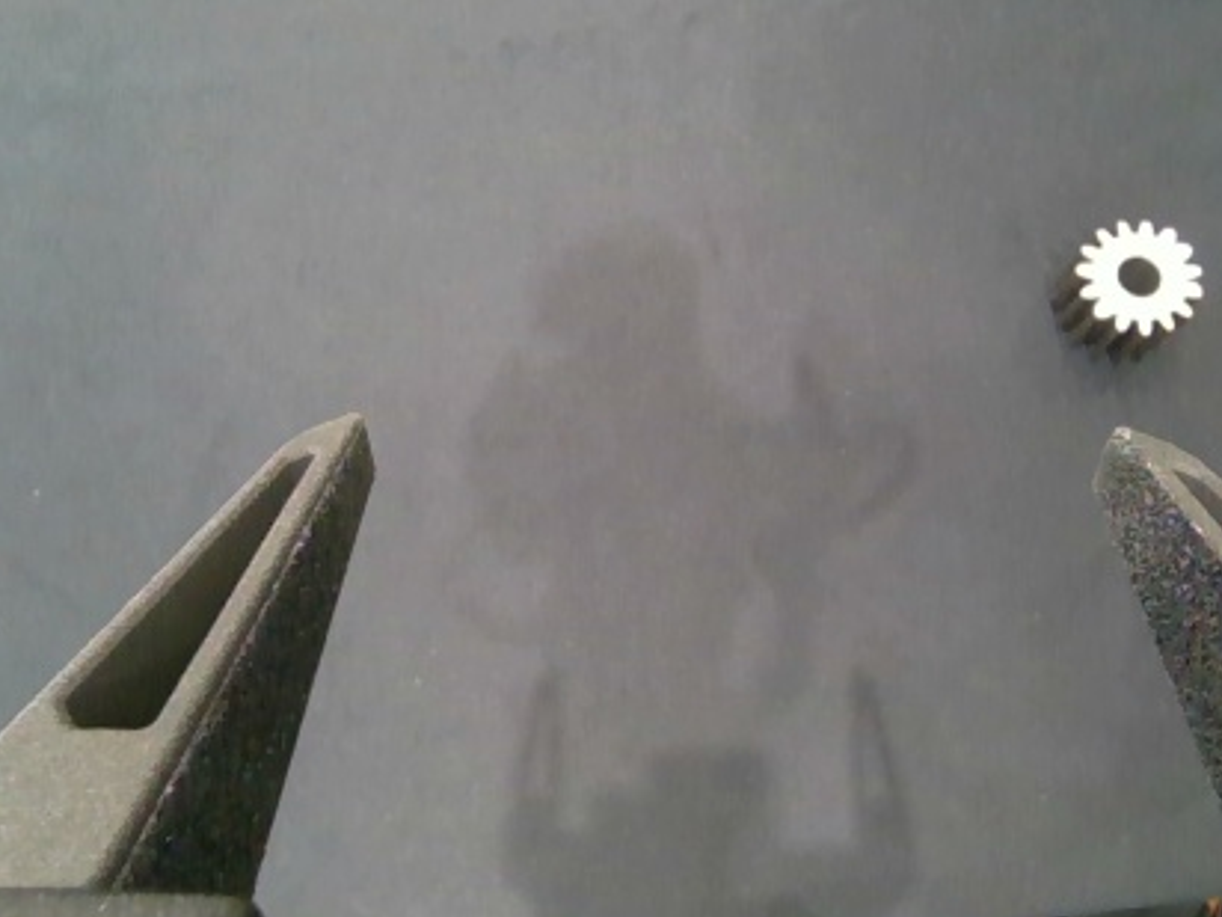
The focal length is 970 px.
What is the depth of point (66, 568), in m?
0.341
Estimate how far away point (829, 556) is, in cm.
33.3
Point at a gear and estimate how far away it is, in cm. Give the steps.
Location: (1134, 289)
Opposite edges: (1085, 246), (1171, 332)
Span in pixels = √((1171 - 1085)² + (332 - 246)²) = 122 px
Physical span ≈ 4.1 cm
Distance = focal length · physical span / span in pixels = 970 · 4.1 / 122 = 32.6 cm
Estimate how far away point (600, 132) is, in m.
0.372
